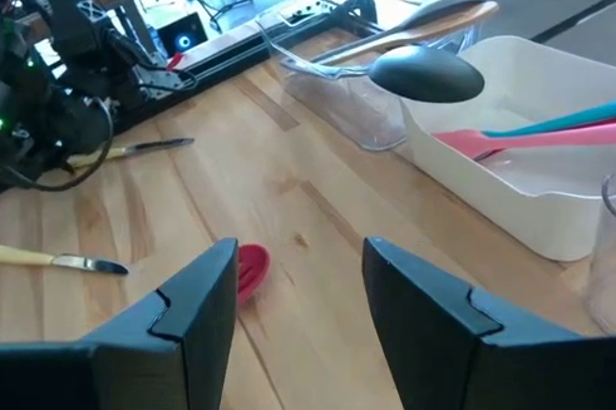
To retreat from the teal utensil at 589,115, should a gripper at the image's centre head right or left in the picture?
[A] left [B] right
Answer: A
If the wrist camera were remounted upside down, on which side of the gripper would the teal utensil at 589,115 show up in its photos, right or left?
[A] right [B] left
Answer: B
